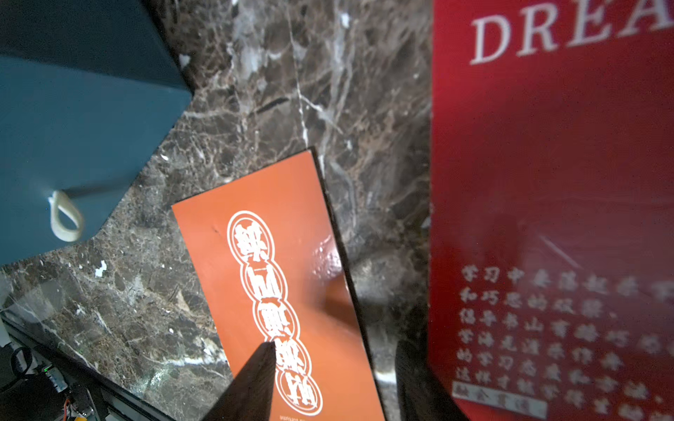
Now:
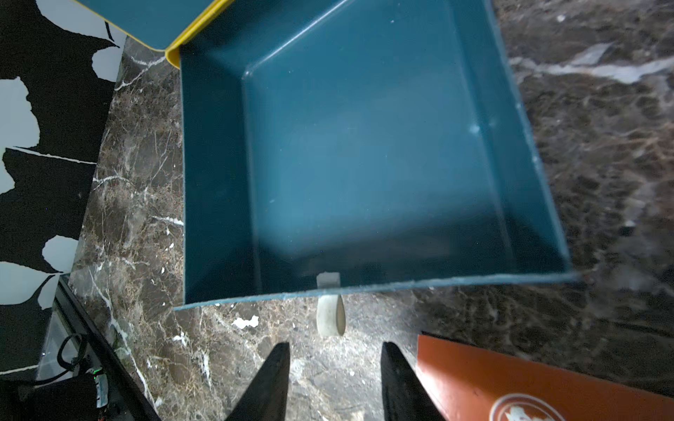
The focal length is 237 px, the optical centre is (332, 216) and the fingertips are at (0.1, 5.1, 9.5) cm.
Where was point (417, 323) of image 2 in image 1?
[173, 197]
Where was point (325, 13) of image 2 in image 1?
out of view
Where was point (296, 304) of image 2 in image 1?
[114, 233]
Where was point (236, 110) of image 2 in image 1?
out of view
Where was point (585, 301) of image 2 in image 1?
[238, 103]
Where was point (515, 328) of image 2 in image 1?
[216, 159]
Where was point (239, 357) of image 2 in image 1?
[111, 299]
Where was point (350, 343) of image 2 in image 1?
[152, 242]
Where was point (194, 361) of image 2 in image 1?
[95, 322]
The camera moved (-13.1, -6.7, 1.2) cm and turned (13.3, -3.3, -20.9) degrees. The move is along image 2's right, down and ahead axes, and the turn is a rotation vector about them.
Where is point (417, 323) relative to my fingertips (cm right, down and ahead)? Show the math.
Match in image 1: (173, 197)
Lens distortion: small
Corrected for the turn = (173, 197) rotated by (-13.3, 3.3, 20.9) degrees = (201, 200)
Disparity in x = 201 - 417 = -216 px
Pixels from centre = 201 - 332 = -131 px
Depth = (focal length × move right - pixels from centre × move ahead) / disparity = (237 × (-13.1) - (-131) × 1.2) / (-216) = (-3104.7 - (-157.2)) / (-216) = -2947.5 / (-216) = 13.6 cm
Right of the camera ≈ 4.9 cm
Down from the camera ≈ 5.8 cm
From the fingertips = (right, down, depth) - fingertips = (4.9, 5.8, 13.6) - (0.1, 5.1, 9.5) = (4.8, 0.7, 4.1) cm
Between the fingers? no
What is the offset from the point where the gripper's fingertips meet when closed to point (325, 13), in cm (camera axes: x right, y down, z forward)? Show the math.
Match in image 1: out of view, so can't triangulate
Depth ≈ 18.3 cm
Right of the camera ≈ -0.6 cm
Down from the camera ≈ -14.7 cm
From the fingertips = (right, down, depth) - fingertips = (-0.6, -14.7, 18.3) - (0.1, 5.1, 9.5) = (-0.7, -19.8, 8.8) cm
Between the fingers? no
